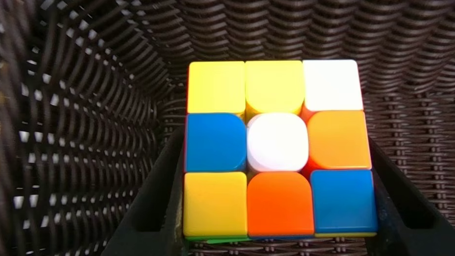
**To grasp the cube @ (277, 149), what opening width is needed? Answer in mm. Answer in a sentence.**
A gripper closing on the cube @ (277, 149) needs an opening of about 19 millimeters.

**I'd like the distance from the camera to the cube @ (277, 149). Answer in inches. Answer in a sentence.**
The z-distance from the camera to the cube @ (277, 149) is 3.8 inches.

